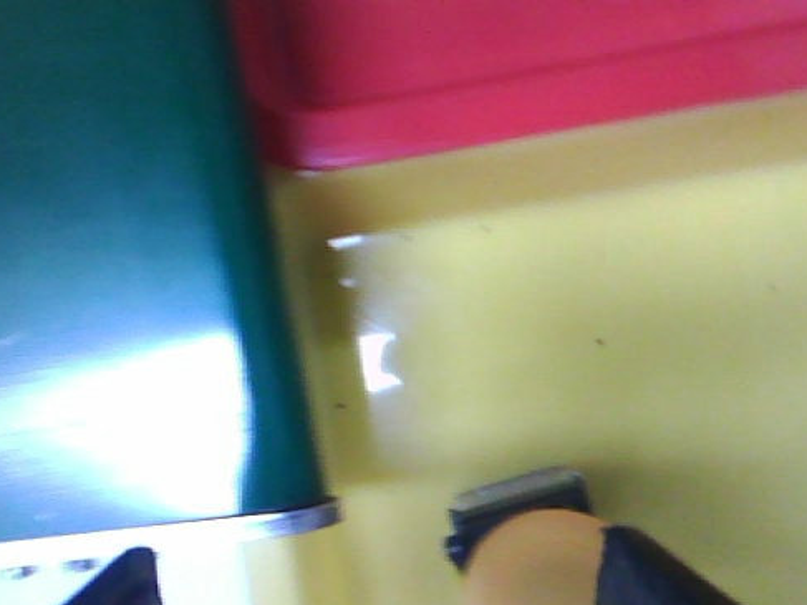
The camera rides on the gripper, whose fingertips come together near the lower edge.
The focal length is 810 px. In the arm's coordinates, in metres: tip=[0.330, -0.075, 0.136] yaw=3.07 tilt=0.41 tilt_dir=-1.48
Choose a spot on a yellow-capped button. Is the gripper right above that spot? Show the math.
Yellow-capped button: pixel (544, 602)
Where the gripper would land: (420, 505)
Gap right in the picture ≈ 0.026 m
Gap up in the picture ≈ -0.010 m
Picture right, in the arm's axes = (cos(yaw), sin(yaw)) = (cos(3.07), sin(3.07)) = (-0.997, 0.072)
Picture up, in the arm's axes = (-sin(yaw), cos(yaw)) = (-0.072, -0.997)
Move = gap right × picture right + gap up × picture up = 0.026 × (-0.997, 0.072) + (-0.010) × (-0.072, -0.997) = (-0.025, 0.012) m
Goal = tip + move = (0.330, -0.075) + (-0.025, 0.012) = (0.305, -0.063) m
Distance to move = √((-0.025)² + 0.012²) = 0.028 m
Lined up (within 0.02 m)? 0.028 ≥ 0.02, so no
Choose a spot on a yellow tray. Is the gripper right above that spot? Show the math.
Yellow tray: pixel (676, 332)
Where the gripper would land: (420, 505)
Gap right in the picture ≈ 0.074 m
Gap up in the picture ≈ 0.048 m
Picture right, in the arm's axes = (cos(yaw), sin(yaw)) = (cos(3.07), sin(3.07)) = (-0.997, 0.072)
Picture up, in the arm's axes = (-sin(yaw), cos(yaw)) = (-0.072, -0.997)
Move = gap right × picture right + gap up × picture up = 0.074 × (-0.997, 0.072) + 0.048 × (-0.072, -0.997) = (-0.077, -0.043) m
Goal = tip + move = (0.330, -0.075) + (-0.077, -0.043) = (0.253, -0.118) m
Distance to move = √((-0.077)² + (-0.043)²) = 0.088 m
Lined up (within 0.02 m)? 0.088 ≥ 0.02, so no
